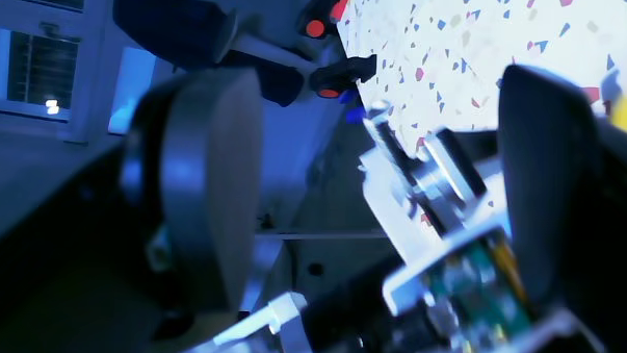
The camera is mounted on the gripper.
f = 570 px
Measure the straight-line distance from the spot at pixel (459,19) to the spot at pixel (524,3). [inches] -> about 3.3 in
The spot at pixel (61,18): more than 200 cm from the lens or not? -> yep
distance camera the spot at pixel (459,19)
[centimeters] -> about 44.5 cm
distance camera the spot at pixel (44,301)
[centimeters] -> about 6.8 cm
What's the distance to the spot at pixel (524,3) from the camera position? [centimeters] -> about 36.5 cm
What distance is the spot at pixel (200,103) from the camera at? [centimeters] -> about 8.7 cm
